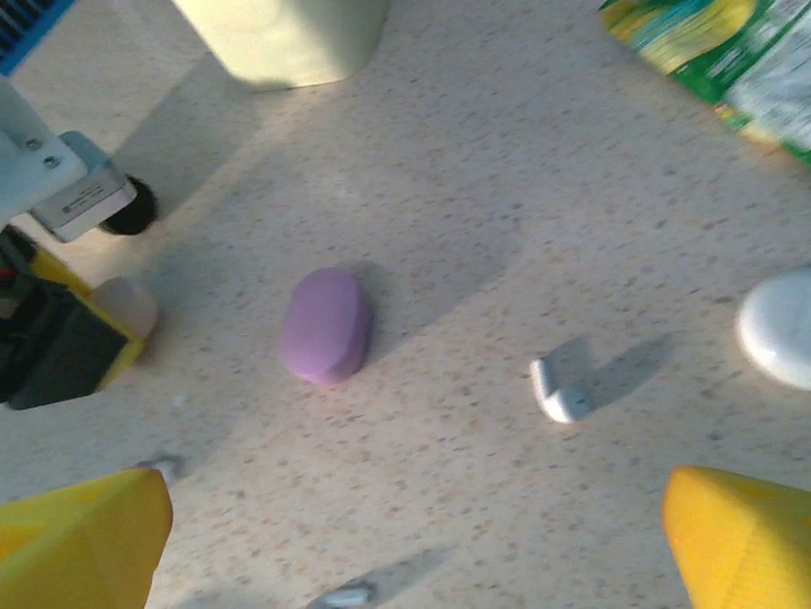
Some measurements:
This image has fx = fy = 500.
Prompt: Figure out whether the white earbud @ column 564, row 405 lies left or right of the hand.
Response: Right

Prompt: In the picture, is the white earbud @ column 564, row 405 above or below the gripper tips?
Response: Above

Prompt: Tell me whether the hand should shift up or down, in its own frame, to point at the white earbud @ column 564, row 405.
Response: Down

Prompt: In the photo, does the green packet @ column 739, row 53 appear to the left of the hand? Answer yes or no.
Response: No

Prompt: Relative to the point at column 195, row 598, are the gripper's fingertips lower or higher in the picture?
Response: Higher

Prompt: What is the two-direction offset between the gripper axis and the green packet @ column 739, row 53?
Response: 0.164 m right / 0.078 m up

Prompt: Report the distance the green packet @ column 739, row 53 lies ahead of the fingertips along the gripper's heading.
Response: 0.210 m

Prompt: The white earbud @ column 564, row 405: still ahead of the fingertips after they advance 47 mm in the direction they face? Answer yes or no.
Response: Yes

